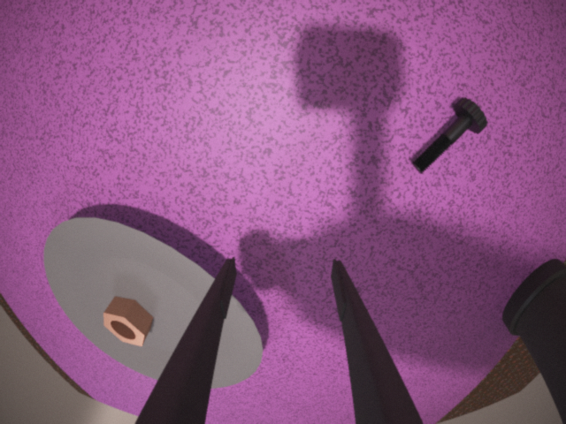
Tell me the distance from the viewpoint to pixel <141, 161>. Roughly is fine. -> 5 in
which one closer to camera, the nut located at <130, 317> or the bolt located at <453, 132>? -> The bolt
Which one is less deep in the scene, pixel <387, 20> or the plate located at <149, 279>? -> Pixel <387, 20>
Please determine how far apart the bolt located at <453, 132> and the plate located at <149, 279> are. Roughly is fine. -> 8 in
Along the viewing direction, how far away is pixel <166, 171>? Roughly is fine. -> 5 in
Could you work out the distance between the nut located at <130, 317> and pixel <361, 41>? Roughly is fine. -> 9 in
